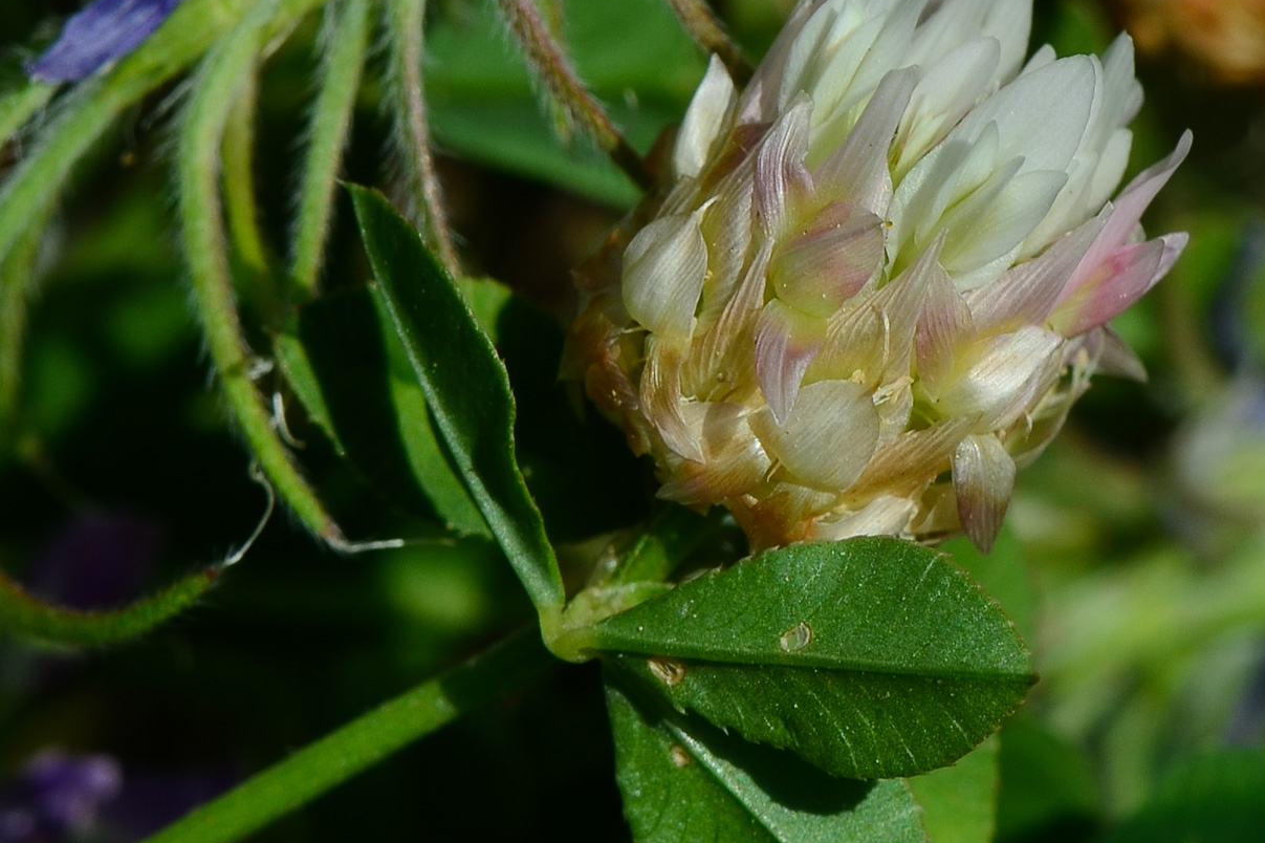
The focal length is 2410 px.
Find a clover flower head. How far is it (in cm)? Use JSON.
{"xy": [878, 259], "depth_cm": 8.8}
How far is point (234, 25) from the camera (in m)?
0.10
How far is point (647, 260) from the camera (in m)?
0.09
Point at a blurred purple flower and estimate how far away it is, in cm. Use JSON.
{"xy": [110, 25], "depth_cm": 10.0}
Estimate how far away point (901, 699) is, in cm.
8.8
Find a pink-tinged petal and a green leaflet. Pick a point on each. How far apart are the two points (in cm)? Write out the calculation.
Pink-tinged petal: pixel (1128, 213), depth ≈ 9.2 cm
Green leaflet: pixel (831, 656), depth ≈ 8.9 cm
Gap in the image plane ≈ 2.0 cm
Depth gap = 9.2 - 8.9 = 0.3 cm
Distance = sqrt(gap in the image plane^2 + depth gap^2) = sqrt(2.0^2 + 0.3^2) = 2.0 cm
